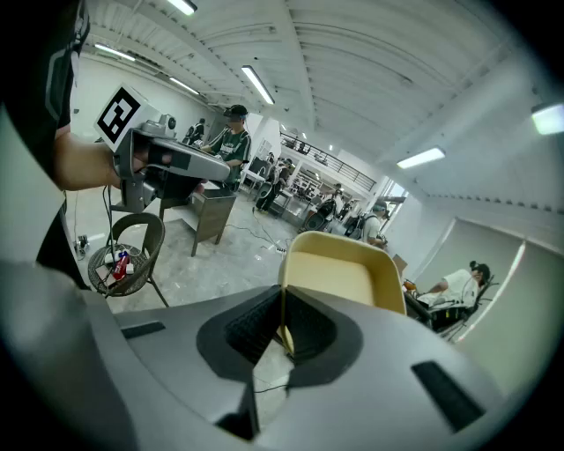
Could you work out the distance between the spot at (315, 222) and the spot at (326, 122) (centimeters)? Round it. It's about 243 centimeters.
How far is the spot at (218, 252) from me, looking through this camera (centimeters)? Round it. That's 157 centimeters.
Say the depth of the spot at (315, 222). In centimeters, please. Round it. 290 centimeters.
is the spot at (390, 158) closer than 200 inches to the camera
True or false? True
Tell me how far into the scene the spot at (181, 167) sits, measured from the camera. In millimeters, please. Approximately 136 millimeters.
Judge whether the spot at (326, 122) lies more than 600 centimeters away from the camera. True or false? False
